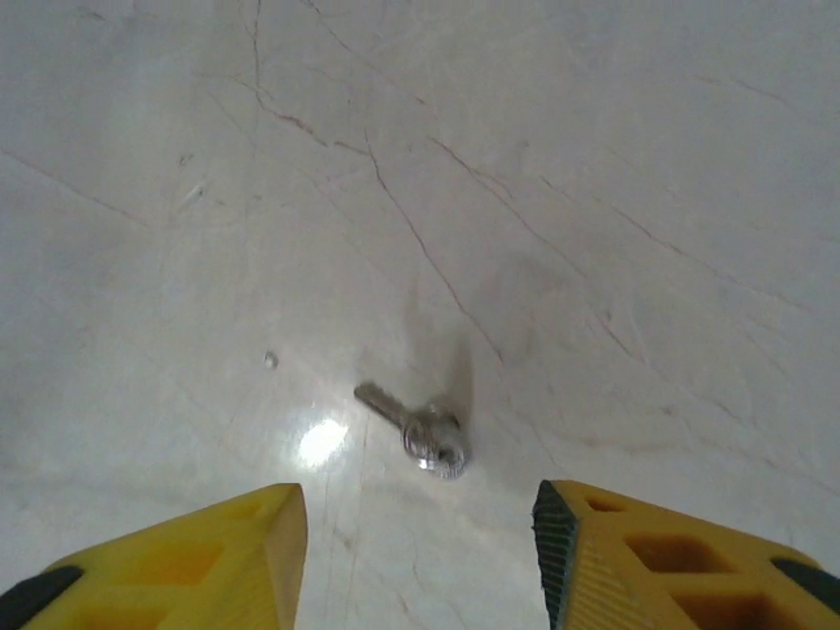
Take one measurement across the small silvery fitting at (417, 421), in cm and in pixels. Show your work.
Actual size: about 1.3 cm
Endpoints: (401, 438), (436, 403)
Size in the image = sqrt((436 - 401)^2 + (438 - 403)^2) = 49 px
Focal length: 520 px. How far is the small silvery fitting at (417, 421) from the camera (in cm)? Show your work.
Depth = focal length * actual size / size in the image = 520 * 1.3 / 49 = 13.8 cm
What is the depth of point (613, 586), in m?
0.060
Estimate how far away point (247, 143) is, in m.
0.137
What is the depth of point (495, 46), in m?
0.117
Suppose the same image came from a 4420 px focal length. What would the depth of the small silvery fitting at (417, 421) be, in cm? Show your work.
Depth = focal length * actual size / size in the image = 4420 * 1.3 / 49 = 117.3 cm
